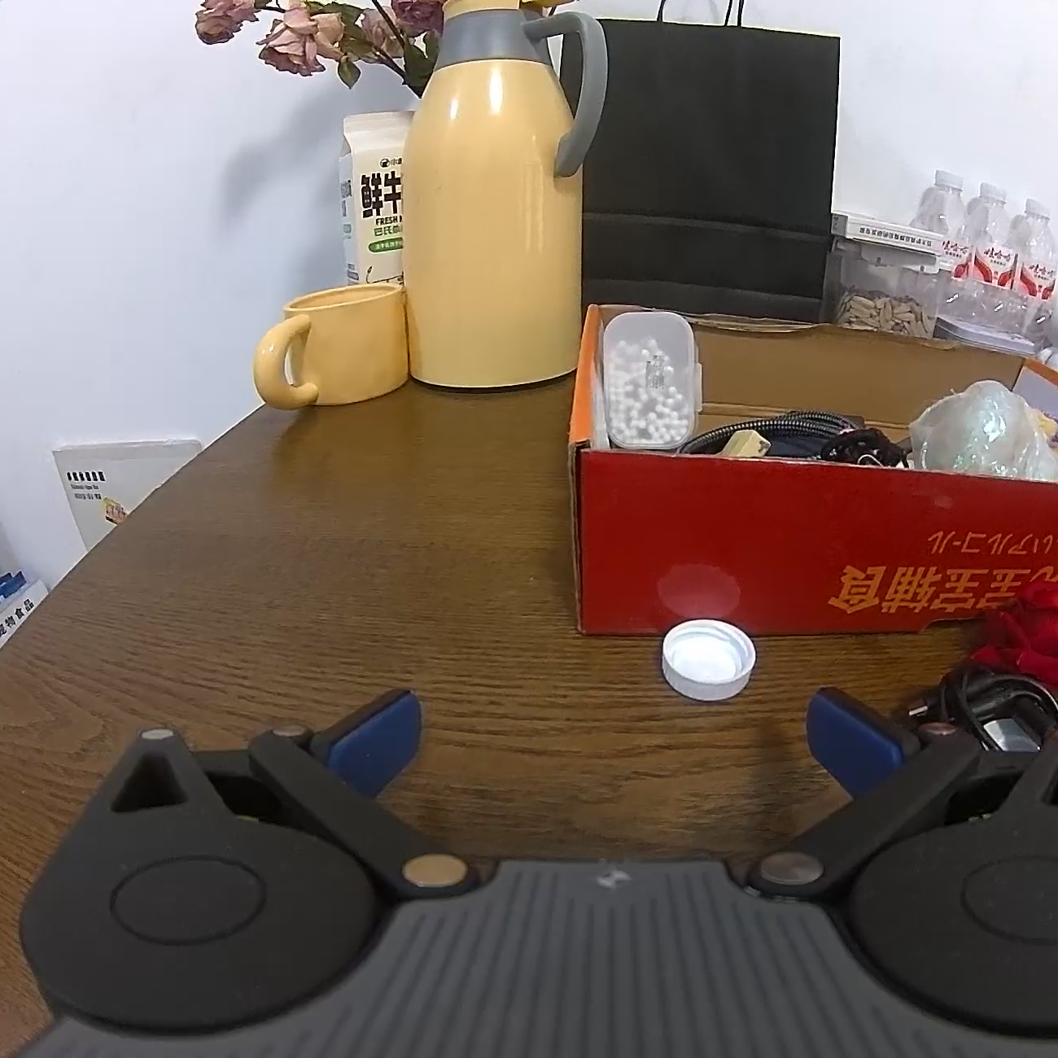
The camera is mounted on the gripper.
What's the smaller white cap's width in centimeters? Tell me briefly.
About 3.1 cm.
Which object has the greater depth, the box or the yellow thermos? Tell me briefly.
That's the yellow thermos.
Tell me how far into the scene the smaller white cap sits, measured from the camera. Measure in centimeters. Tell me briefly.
The camera is 19.1 cm from the smaller white cap.
